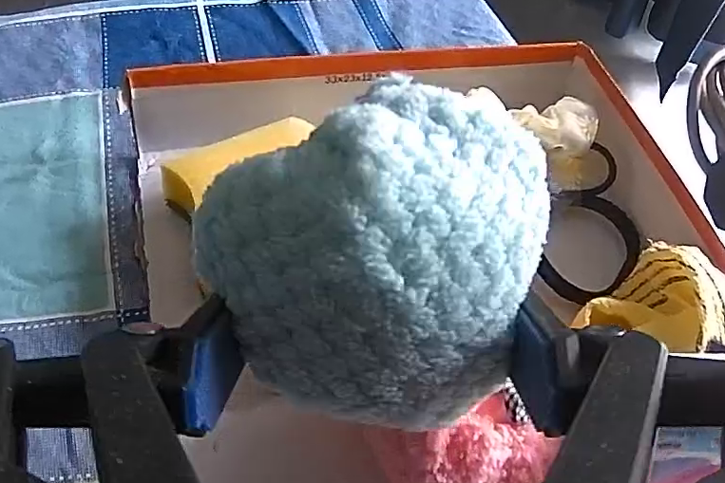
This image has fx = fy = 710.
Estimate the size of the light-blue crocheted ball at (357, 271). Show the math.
Actual span ≈ 6.2 cm
Opposite edges: (322, 411), (407, 76)
Span in pixels = √((407 − 322)² + (411 − 76)²) = 346 px
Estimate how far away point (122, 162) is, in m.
0.315
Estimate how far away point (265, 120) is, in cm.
31.9
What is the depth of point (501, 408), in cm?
18.4
